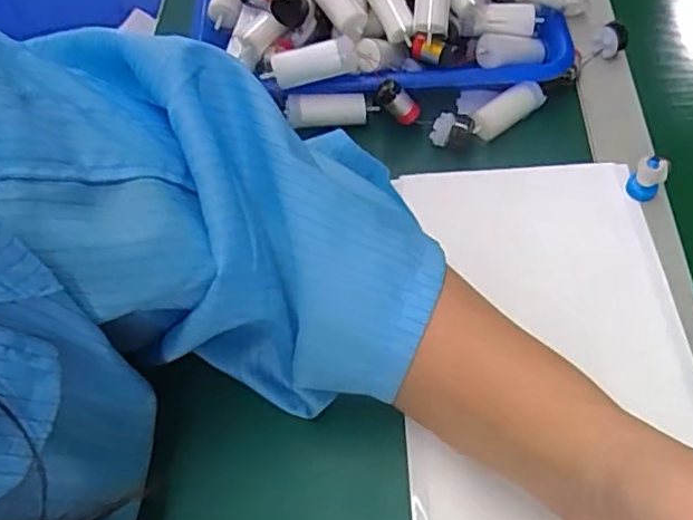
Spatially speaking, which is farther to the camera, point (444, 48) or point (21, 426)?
point (444, 48)

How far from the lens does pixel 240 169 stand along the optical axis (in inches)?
10.46

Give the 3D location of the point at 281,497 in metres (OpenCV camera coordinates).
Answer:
(-0.032, 0.123, 0.340)

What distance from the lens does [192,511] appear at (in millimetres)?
344

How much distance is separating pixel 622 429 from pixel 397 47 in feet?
0.956

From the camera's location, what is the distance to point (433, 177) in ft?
1.292

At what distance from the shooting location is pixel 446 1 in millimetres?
397

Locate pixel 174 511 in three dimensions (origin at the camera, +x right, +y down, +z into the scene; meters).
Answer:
(-0.086, 0.129, 0.345)

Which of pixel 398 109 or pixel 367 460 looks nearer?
pixel 367 460

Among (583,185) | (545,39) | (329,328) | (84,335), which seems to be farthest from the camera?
(545,39)

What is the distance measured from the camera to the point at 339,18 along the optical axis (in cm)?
39.8

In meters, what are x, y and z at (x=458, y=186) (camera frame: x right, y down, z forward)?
(0.070, -0.045, 0.392)

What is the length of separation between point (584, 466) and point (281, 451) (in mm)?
179

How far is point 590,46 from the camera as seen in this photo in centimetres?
43.7

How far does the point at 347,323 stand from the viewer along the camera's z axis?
10.22 inches

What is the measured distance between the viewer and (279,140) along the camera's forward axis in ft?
0.885

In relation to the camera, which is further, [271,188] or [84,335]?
[271,188]

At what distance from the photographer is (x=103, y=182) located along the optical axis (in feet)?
0.786

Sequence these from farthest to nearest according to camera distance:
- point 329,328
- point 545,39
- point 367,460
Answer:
point 545,39 → point 367,460 → point 329,328

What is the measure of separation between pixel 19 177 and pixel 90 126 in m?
0.035

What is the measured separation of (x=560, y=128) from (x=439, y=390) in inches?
9.04

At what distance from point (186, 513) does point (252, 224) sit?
172mm

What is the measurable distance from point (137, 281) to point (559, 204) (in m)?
0.250
